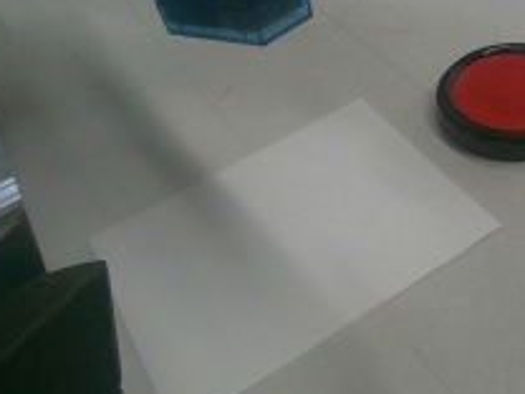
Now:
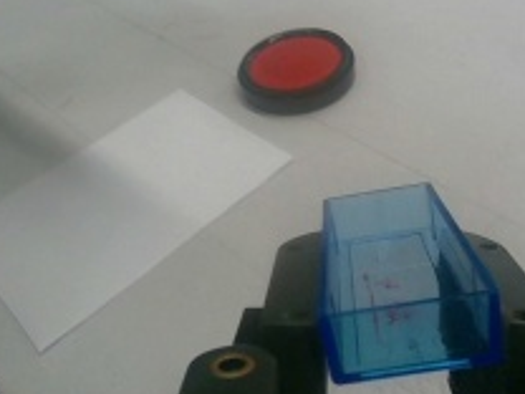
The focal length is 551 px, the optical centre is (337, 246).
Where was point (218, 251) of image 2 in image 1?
[397, 343]
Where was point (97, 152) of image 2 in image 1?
[257, 168]
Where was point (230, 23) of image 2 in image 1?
[425, 17]
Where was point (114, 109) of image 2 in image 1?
[280, 113]
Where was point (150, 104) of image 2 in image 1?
[322, 114]
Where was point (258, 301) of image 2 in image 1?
out of view
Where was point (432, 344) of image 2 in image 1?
moved
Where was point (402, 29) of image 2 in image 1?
out of view
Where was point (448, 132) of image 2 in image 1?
out of view
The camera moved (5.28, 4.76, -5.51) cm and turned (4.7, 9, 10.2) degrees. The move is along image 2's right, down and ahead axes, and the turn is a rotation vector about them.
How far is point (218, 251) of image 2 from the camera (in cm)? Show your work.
Same point in image 1: (397, 343)
Lens distortion: small
Corrected for the turn = (397, 343) rotated by (-4.7, -9, -10.2) degrees = (331, 385)
Disparity in y = 385 - 251 = 134 px
Pixels from centre = 385 - 246 = 139 px
Depth = (focal length × move down - pixels from centre × move ahead) / disparity = (551 × 4.76 - 139 × (-5.51)) / 134 = (2622.76 - (-765.89)) / 134 = 3388.65 / 134 = 25.3 cm
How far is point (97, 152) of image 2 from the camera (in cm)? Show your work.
Same point in image 1: (257, 168)
Lens distortion: small
Corrected for the turn = (257, 168) rotated by (-4.7, -9, -10.2) degrees = (158, 235)
Disparity in y = 235 - 152 = 83 px
Pixels from centre = 235 - 246 = -11 px
Depth = (focal length × move down - pixels from centre × move ahead) / disparity = (551 × 4.76 - (-11) × (-5.51)) / 83 = (2622.76 - 60.61) / 83 = 2562.15 / 83 = 30.9 cm
